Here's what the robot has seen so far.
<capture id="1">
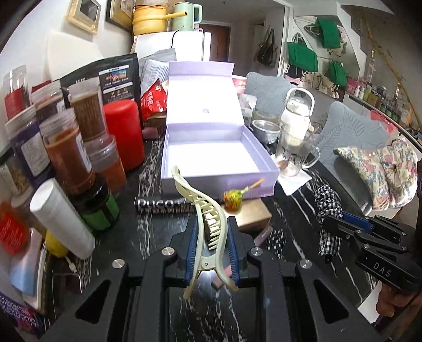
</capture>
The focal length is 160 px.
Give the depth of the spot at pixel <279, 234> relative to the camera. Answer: Looks like 22.4 cm.
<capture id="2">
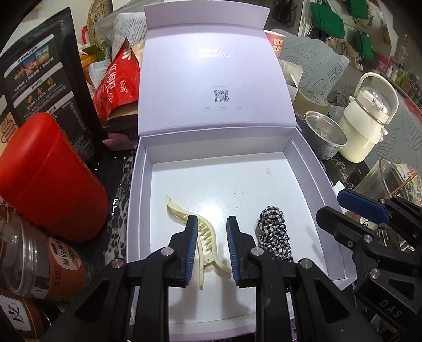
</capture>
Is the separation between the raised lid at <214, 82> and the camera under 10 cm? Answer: nope
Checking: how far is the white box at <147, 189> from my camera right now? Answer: Roughly 19.3 cm from the viewpoint.
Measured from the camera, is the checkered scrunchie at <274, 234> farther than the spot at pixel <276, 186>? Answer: nope
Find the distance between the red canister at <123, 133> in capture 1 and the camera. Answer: The camera is 29.6 cm from the red canister at <123, 133> in capture 1.
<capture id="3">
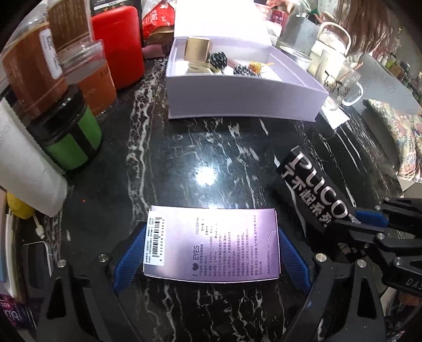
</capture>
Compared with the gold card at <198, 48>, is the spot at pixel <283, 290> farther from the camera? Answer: nope
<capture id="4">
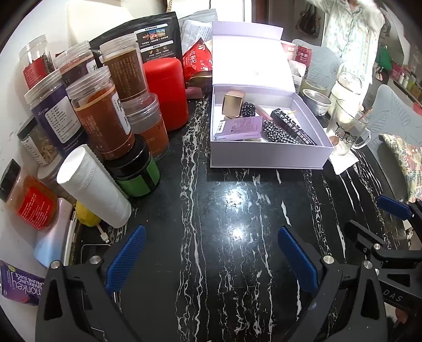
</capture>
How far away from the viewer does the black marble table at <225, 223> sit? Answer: 21.8 cm from the camera.
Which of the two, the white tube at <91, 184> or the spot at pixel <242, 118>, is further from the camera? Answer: The spot at pixel <242, 118> is further.
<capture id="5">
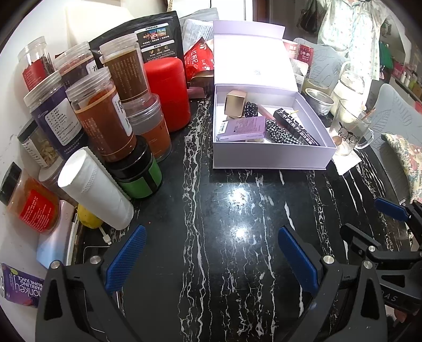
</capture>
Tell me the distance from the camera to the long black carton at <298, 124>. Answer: It's roughly 29.6 cm from the lens.
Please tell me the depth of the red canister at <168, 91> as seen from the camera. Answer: Maybe 27.1 cm.
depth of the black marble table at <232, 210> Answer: Close to 23.0 cm.
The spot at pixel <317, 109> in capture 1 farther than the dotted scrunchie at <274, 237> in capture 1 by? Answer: The spot at pixel <317, 109> in capture 1 is farther by 166.6 cm.
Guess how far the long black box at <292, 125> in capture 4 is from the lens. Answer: Roughly 29.8 cm from the viewpoint.
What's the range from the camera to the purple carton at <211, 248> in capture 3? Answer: Looks like 9.9 cm.
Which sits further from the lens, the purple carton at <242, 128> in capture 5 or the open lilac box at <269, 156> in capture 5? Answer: That would be the purple carton.
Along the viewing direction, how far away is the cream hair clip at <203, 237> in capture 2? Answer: Close to 16.5 cm.
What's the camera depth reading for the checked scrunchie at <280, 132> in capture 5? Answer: Approximately 29.4 cm.
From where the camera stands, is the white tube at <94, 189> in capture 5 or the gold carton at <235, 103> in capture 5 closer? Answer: The white tube is closer.
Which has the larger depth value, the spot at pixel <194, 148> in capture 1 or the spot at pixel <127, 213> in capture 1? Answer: The spot at pixel <194, 148> in capture 1 lies farther out.
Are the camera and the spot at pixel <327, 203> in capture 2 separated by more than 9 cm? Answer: yep
